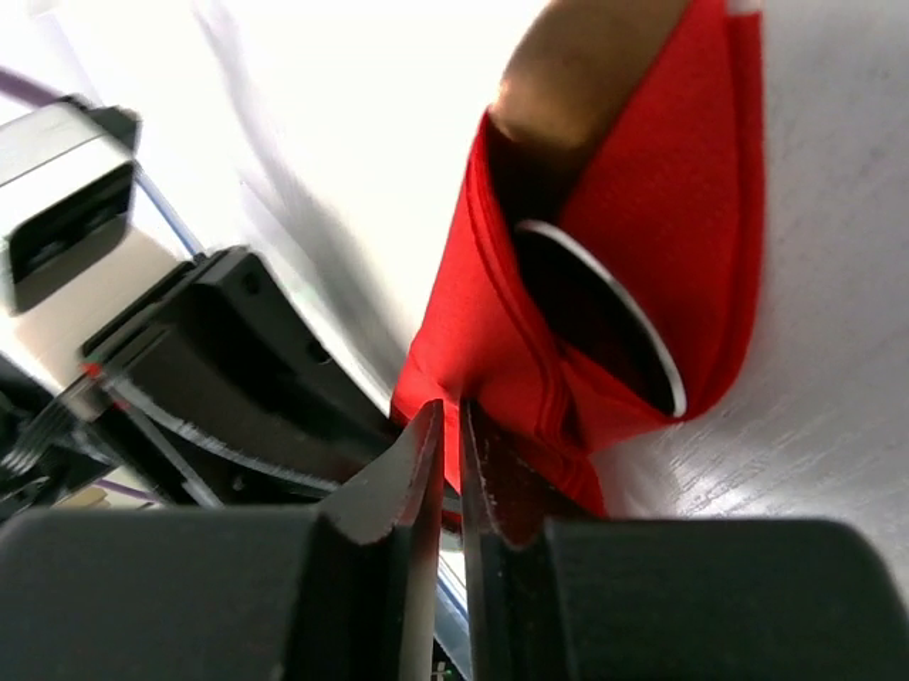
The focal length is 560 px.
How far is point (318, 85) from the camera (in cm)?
13.9
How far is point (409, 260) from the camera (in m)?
0.156
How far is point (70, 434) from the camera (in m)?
0.219
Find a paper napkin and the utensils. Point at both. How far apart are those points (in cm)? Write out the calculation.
Paper napkin: pixel (492, 341), depth ≈ 11.1 cm
Utensils: pixel (605, 319), depth ≈ 9.5 cm
Gap in the image plane ≈ 1.9 cm
Depth gap = 11.1 - 9.5 = 1.6 cm
Total distance = sqrt(gap in the image plane^2 + depth gap^2) = sqrt(1.9^2 + 1.6^2) = 2.5 cm
